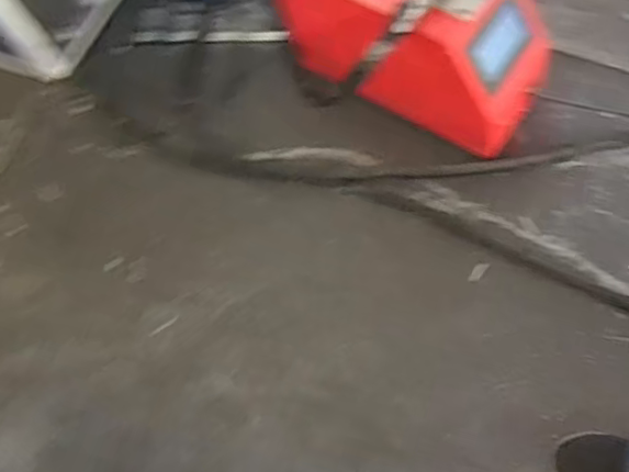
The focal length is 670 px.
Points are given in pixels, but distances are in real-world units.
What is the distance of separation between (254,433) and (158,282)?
42.3 centimetres

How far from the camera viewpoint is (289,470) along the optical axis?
1.35 metres

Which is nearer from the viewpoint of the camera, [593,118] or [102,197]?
[593,118]

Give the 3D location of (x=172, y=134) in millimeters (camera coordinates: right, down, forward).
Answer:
(-310, -232, 1671)

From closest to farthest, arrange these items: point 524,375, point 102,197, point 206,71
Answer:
point 524,375 → point 102,197 → point 206,71

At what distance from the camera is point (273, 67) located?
1.77 metres

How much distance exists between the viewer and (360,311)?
1.47m

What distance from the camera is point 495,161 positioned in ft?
4.98

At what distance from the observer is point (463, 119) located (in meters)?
1.52

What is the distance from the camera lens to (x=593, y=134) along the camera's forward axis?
1.50 metres

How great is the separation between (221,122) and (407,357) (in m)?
0.72

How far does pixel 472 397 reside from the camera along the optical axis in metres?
1.33

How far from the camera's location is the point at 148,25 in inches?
73.61

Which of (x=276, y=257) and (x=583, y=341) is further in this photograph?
(x=276, y=257)

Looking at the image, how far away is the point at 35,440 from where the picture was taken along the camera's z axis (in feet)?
4.84

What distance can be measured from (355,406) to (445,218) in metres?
0.46

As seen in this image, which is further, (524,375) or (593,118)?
(593,118)

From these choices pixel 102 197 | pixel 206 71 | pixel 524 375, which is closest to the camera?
pixel 524 375

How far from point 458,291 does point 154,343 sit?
0.66m

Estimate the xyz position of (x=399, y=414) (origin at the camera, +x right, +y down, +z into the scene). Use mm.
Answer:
(176, 363, 1347)

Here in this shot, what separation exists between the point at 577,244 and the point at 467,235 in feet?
0.81

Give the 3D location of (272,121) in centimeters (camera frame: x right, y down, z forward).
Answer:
(-8.5, -27.0, 166.3)

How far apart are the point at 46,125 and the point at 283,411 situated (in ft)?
3.08
